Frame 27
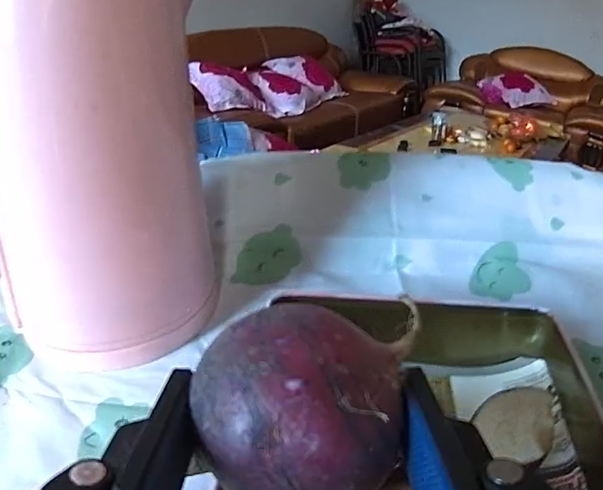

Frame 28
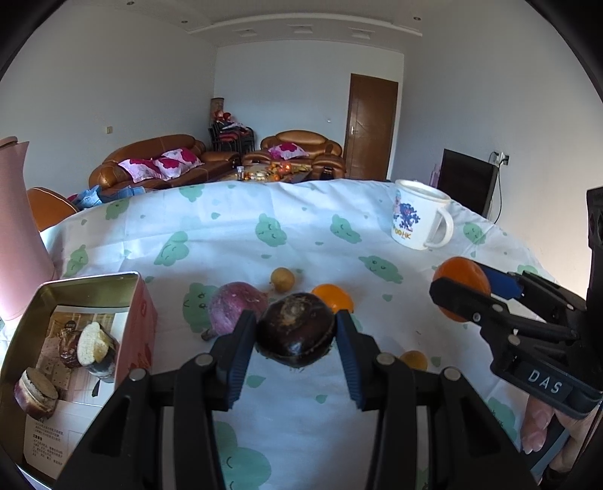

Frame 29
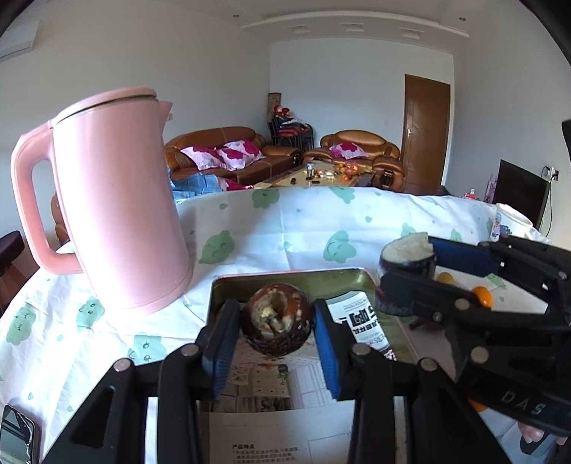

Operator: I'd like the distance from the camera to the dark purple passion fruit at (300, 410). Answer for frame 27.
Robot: Approx. 0.087 meters
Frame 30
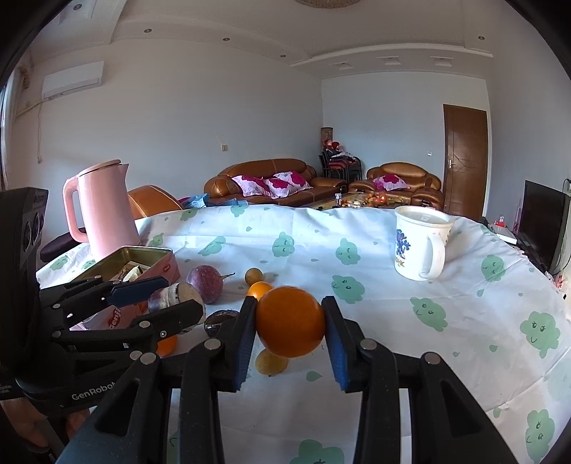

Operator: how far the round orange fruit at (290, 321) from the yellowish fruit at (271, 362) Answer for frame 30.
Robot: Approx. 0.092 meters
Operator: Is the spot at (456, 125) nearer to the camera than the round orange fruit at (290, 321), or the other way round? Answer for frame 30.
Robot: The round orange fruit at (290, 321)
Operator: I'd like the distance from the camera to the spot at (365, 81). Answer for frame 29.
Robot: Approx. 3.347 meters
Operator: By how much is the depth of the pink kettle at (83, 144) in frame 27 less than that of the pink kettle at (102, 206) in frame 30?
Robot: 0.132 meters
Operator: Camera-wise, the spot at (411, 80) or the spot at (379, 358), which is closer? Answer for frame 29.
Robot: The spot at (379, 358)
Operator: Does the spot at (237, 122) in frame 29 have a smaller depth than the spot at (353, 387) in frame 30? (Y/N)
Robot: N
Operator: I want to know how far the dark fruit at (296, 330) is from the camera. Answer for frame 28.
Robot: Approx. 0.107 meters
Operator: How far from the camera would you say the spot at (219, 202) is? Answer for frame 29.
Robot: Approx. 0.351 meters
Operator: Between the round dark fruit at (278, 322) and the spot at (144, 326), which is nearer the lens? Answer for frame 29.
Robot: The round dark fruit at (278, 322)
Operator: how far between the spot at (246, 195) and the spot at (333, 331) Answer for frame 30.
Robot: Approx. 2.424 meters
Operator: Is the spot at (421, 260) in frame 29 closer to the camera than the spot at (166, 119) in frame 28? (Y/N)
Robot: Y
